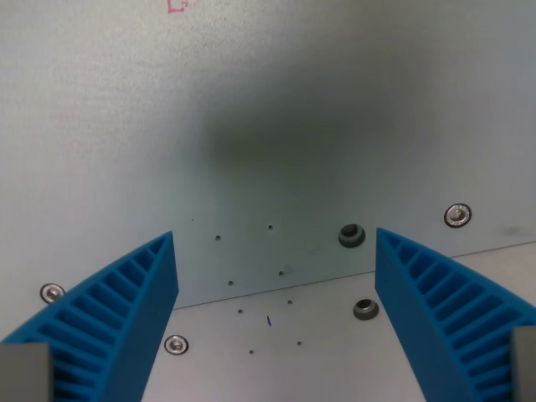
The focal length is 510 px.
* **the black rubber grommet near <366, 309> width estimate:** 0.7 inches
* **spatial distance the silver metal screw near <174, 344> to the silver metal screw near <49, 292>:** 3.8 inches
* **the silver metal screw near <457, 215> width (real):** 0.7 inches
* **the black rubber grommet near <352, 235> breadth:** 0.7 inches
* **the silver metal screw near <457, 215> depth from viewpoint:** 13.4 inches
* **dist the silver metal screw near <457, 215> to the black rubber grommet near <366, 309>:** 3.6 inches
